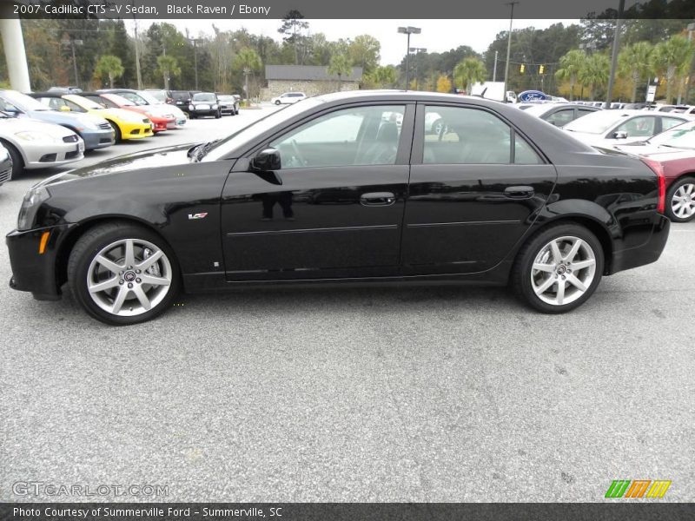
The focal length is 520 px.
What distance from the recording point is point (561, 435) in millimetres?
2559

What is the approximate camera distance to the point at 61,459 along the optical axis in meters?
2.30

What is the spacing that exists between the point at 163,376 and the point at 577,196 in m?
3.08

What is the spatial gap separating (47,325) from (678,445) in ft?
12.6

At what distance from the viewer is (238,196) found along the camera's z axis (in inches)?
138

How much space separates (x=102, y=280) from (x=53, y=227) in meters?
0.46

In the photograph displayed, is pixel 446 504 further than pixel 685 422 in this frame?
No

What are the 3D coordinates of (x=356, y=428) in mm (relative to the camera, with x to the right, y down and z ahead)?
(45, 827, 2582)

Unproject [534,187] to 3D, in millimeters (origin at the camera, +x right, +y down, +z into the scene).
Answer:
(1349, -523, 3779)

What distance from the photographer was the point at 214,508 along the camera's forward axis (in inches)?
82.0

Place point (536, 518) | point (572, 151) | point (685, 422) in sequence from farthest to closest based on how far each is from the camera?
point (572, 151) → point (685, 422) → point (536, 518)

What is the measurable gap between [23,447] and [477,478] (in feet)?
6.67

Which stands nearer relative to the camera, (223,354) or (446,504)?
(446,504)

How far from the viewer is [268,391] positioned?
2.89 metres

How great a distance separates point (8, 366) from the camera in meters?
3.06

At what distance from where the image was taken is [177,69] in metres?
68.7

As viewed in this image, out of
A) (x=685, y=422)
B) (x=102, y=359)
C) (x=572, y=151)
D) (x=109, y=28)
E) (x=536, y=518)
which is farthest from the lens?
(x=109, y=28)

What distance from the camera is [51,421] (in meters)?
2.56

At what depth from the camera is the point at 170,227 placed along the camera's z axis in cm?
349

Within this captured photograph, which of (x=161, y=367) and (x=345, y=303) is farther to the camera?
(x=345, y=303)

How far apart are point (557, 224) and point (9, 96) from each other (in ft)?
38.9

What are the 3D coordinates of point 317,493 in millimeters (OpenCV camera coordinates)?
(-123, 959, 2156)

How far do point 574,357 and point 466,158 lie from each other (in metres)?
1.54
